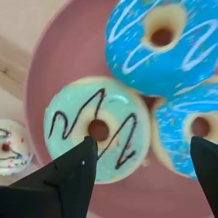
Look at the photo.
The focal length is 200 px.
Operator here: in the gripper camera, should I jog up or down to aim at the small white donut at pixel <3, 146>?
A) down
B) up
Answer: A) down
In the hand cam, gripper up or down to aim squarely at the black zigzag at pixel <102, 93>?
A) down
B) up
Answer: B) up
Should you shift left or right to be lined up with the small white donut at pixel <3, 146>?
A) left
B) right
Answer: A) left
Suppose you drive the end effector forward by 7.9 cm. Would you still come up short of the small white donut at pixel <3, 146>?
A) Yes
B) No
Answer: B) No
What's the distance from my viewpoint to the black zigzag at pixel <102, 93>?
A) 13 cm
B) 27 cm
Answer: A) 13 cm
